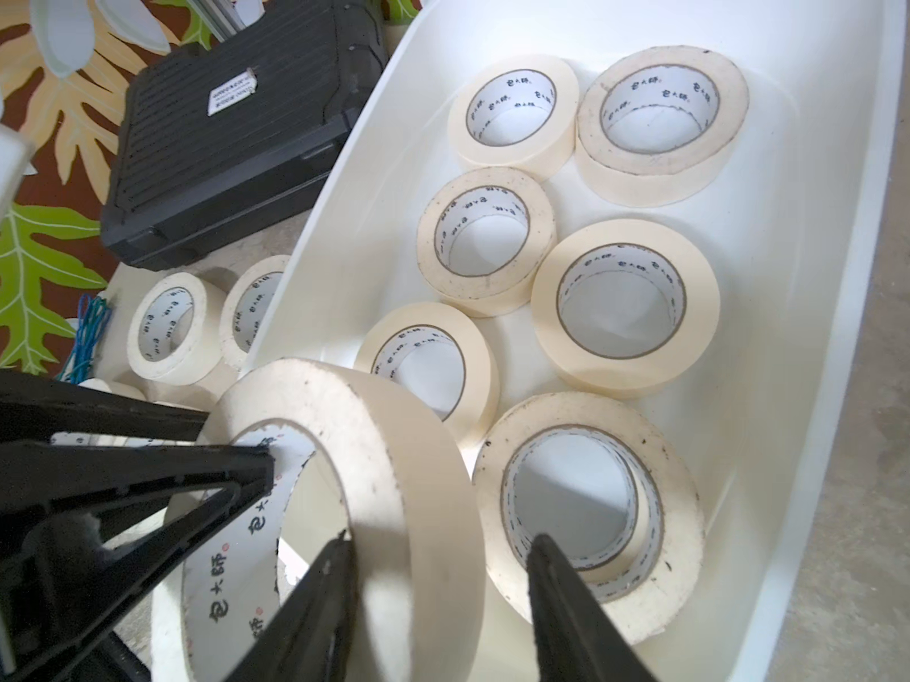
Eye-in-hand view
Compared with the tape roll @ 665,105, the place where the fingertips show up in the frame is lower.
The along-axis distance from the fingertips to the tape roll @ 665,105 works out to 32 cm.
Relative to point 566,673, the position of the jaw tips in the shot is higher.
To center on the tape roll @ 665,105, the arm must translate right.
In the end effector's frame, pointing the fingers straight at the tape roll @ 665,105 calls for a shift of 19 cm right and 11 cm up.
